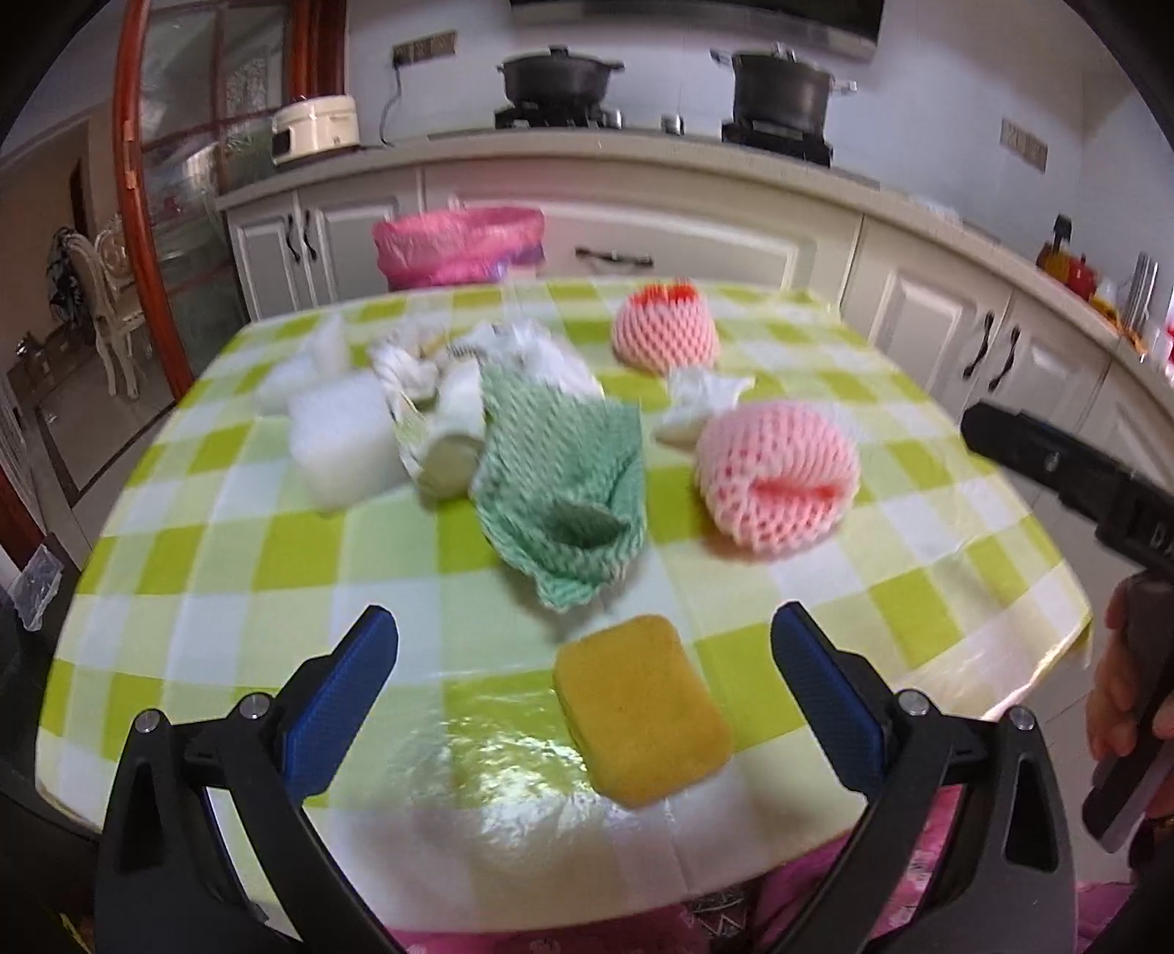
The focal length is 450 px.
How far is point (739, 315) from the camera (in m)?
0.484
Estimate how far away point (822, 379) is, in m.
0.387
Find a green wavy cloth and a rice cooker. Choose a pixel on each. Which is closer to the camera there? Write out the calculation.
Green wavy cloth: pixel (556, 492), depth ≈ 21.3 cm
Rice cooker: pixel (315, 137), depth ≈ 82.1 cm
Compare the depths: 21.3 < 82.1
Closer to the camera: green wavy cloth
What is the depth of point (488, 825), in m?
0.133
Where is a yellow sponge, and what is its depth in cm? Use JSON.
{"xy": [650, 733], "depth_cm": 13.7}
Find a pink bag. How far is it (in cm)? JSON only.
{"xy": [458, 246], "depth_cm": 48.2}
